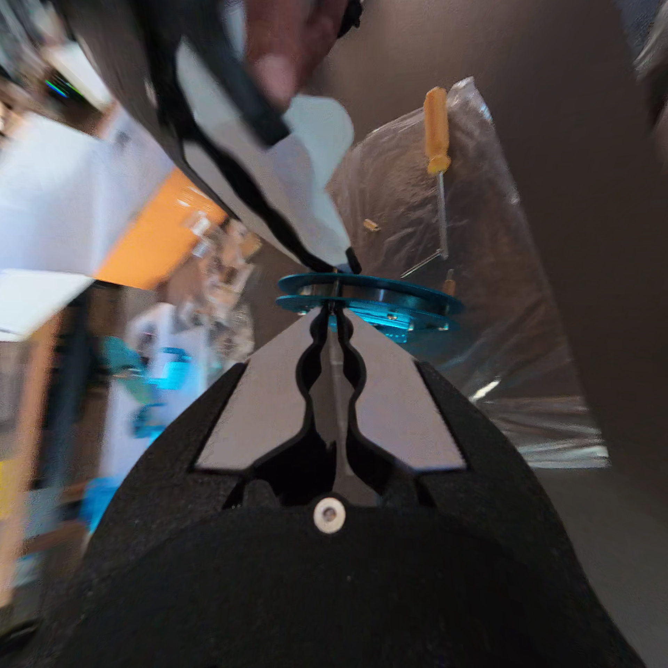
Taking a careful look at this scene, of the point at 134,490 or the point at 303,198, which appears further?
the point at 303,198

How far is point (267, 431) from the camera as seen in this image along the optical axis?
72 millimetres

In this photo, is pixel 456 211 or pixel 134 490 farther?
pixel 456 211

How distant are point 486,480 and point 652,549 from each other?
0.584 feet

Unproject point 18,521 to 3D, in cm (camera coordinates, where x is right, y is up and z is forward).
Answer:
(-93.1, -55.5, 82.8)

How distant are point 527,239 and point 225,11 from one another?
0.664 feet

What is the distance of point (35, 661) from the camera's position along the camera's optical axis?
0.039 meters

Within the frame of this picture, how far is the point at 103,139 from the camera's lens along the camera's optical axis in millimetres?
549

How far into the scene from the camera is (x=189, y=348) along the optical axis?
40.7 cm

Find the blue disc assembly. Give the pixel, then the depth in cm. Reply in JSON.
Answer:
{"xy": [369, 302], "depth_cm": 13.4}

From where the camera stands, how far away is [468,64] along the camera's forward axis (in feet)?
0.767

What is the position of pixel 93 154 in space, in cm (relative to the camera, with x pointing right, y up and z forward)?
(-46.7, 34.8, 54.4)

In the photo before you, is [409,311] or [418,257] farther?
[418,257]

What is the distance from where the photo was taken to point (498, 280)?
0.660 ft

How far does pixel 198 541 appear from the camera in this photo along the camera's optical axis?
4.8cm

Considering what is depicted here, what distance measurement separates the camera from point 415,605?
0.136 ft

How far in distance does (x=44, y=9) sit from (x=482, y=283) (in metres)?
0.259
